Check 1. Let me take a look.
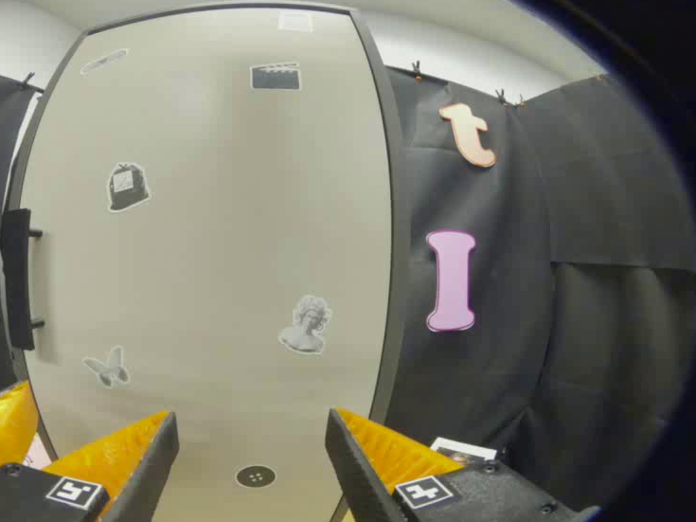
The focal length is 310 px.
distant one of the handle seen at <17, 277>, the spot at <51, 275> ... spot at <51, 275>
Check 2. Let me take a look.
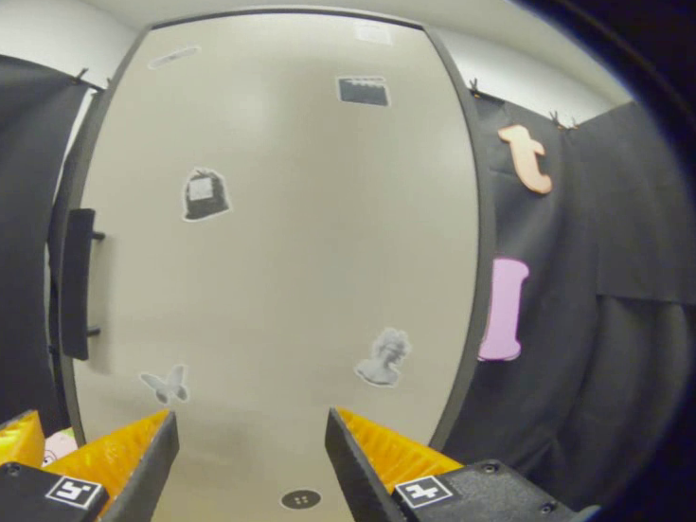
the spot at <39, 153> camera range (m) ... 0.387
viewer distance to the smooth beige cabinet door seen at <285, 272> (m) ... 0.217
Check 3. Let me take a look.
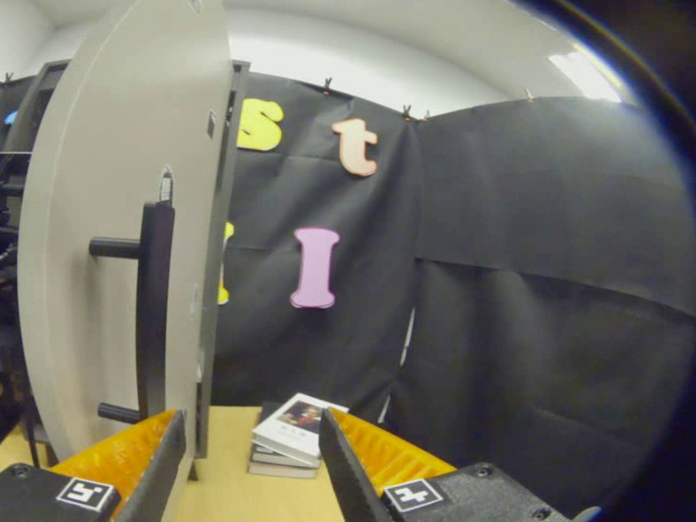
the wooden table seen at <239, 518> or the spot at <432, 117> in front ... wooden table seen at <239, 518>
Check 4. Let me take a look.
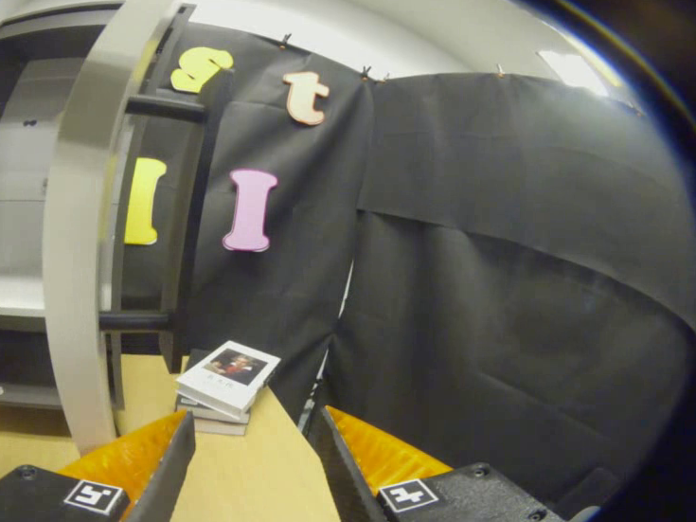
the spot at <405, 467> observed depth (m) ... 0.082
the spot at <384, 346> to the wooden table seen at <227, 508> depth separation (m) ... 0.706
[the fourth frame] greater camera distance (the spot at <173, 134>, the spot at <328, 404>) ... spot at <328, 404>
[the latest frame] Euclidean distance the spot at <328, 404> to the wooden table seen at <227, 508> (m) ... 0.857
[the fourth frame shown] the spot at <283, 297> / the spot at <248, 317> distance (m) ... 0.146
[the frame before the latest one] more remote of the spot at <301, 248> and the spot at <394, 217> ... spot at <394, 217>
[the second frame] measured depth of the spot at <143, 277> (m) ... 0.203
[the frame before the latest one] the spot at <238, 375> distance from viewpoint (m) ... 0.840
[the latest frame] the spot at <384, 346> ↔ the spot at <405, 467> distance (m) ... 0.964
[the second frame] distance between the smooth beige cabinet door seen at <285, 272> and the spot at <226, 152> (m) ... 0.123
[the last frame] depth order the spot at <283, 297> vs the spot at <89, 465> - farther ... spot at <283, 297>
